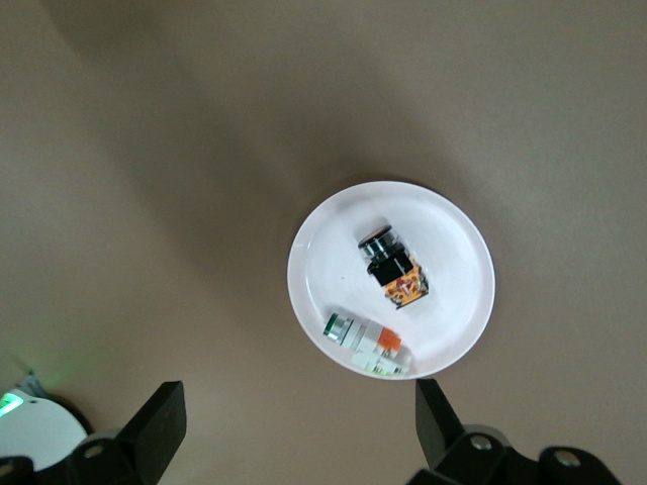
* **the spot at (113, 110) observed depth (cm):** 41.0
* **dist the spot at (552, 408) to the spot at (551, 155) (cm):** 22.4
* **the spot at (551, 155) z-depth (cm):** 30.7
